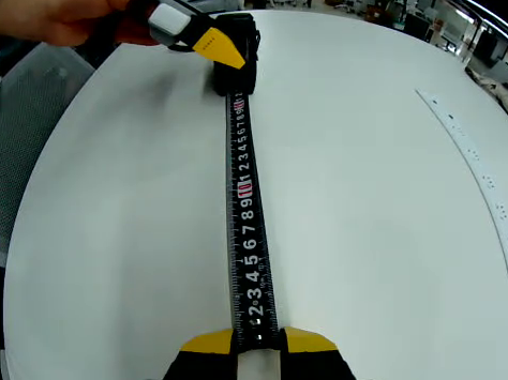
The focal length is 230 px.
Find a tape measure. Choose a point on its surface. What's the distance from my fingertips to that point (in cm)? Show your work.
Where the fingertips would meet: pixel (266, 326), depth ≈ 12.5 cm
Tape measure: pixel (254, 317), depth ≈ 11.4 cm
Ahead = object depth − fingertip depth = 11.4 − 12.5 = -1.1 cm
Right of the fingertips ≈ -0.7 cm
Down from the fingertips ≈ -1.1 cm
Total distance = √(ahead² + right² + down²) = √((-1.1)² + (-0.7)² + (-1.1)²) = 1.7 cm
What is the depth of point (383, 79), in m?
0.249
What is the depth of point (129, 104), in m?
0.223
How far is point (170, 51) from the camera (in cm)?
29.0
